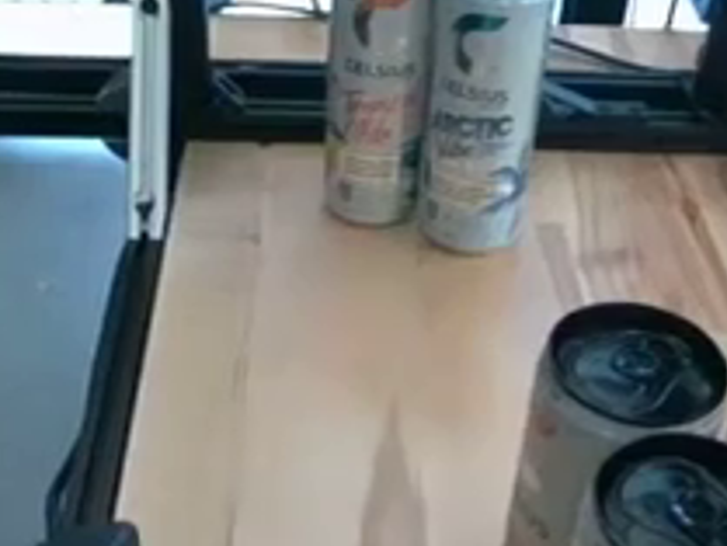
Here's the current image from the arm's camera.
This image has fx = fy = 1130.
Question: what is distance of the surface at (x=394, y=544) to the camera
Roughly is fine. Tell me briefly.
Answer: Roughly 470 mm.

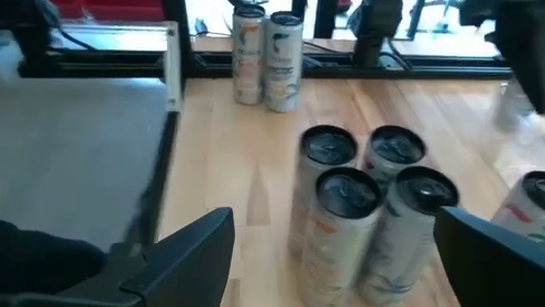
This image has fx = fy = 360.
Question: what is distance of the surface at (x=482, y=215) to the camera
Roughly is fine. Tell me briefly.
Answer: Roughly 460 mm.

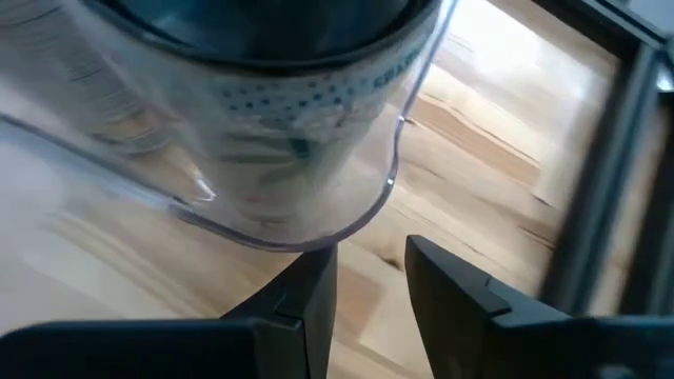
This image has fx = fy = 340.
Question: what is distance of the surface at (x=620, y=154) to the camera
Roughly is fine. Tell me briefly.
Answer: Roughly 233 mm.

